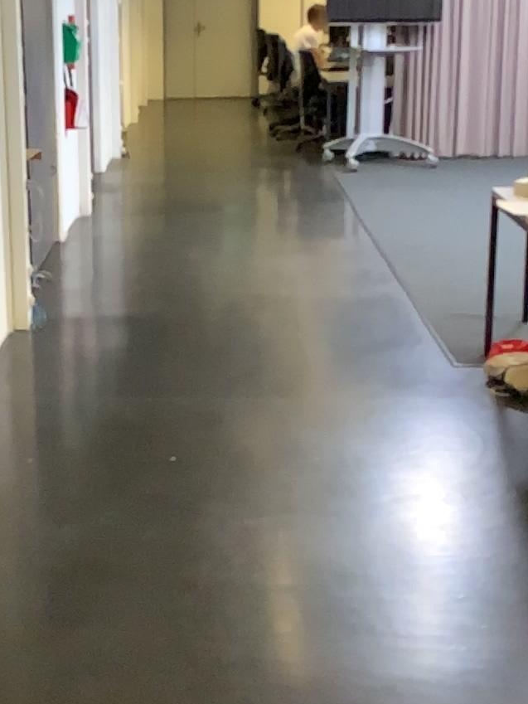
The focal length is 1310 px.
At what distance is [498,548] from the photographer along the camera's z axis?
385 centimetres

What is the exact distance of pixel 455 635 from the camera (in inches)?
132

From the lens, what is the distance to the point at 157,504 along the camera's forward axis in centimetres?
414

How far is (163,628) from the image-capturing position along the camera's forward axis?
336cm

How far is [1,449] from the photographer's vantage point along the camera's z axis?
458cm

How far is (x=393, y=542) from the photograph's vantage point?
3.88m

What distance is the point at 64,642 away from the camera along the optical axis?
328 centimetres
